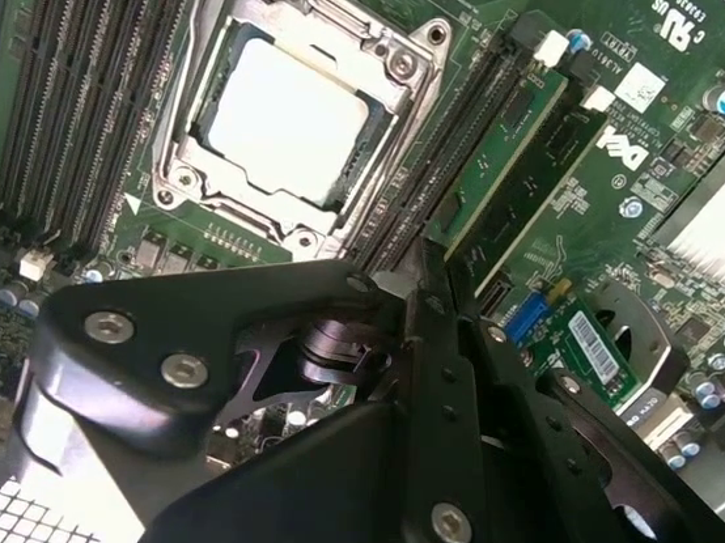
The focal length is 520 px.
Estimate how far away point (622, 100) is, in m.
0.173
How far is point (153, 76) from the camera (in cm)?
16.6
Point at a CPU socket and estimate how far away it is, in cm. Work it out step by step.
Pixel: (301, 101)
Endpoints: (177, 86), (404, 149)
Apparent size = sqrt((404 - 177)^2 + (149 - 86)^2) = 236 px
Real size: about 7.6 cm
Distance = focal length * real size / apparent size = 520 * 7.6 / 236 = 16.7 cm
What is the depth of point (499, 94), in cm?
16.9
